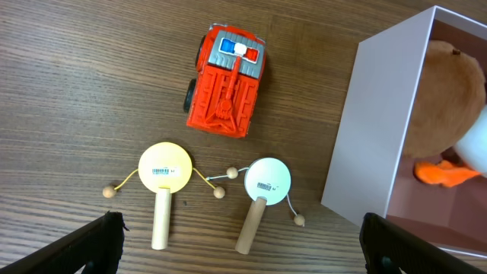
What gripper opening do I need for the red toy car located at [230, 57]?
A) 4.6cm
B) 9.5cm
A)
